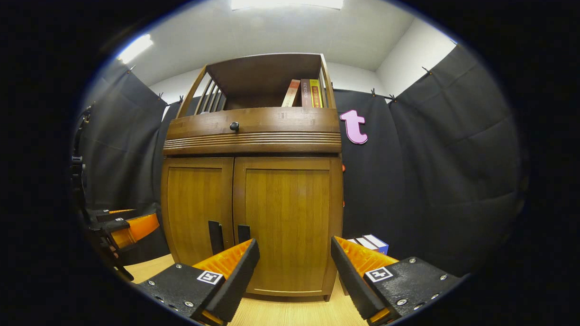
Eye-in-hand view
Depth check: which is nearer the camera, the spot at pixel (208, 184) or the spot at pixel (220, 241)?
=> spot at pixel (220, 241)
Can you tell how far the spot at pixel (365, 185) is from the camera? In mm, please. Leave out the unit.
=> 865
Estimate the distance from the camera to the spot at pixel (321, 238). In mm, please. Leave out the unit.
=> 338
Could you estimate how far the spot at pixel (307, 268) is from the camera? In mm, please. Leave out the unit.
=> 317
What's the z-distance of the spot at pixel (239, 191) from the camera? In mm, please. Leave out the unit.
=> 378
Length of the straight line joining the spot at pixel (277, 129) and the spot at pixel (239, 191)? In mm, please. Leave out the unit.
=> 216
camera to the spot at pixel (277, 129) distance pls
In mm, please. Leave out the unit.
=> 405
